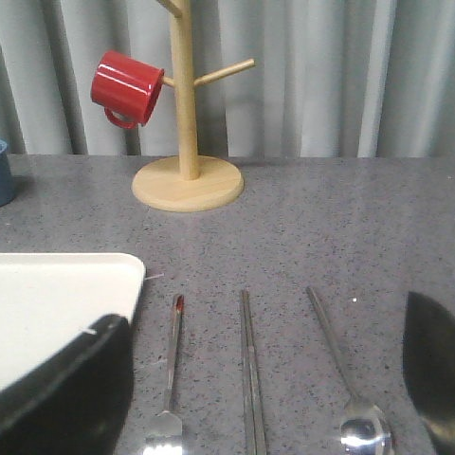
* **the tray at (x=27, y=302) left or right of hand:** Left
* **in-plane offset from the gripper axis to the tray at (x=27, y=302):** Left by 21.9 centimetres, down by 15.4 centimetres
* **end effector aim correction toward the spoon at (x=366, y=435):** Right by 6.9 centimetres, down by 18.7 centimetres
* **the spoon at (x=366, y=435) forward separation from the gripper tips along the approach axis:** 15.6 centimetres
